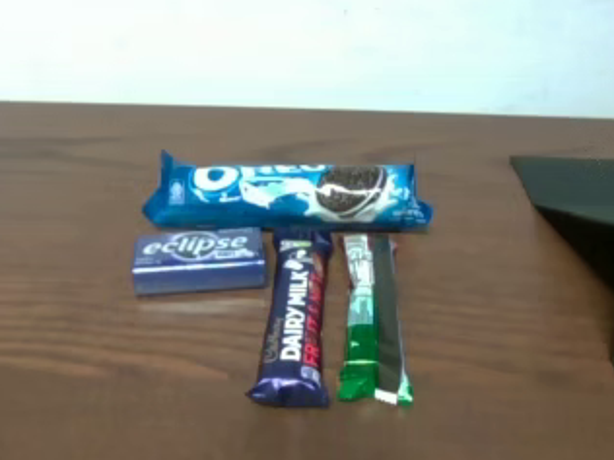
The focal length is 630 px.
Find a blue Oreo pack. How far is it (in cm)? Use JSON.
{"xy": [356, 197], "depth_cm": 40.9}
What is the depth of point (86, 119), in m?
0.585
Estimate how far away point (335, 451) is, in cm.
29.7
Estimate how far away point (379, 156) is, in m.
0.540
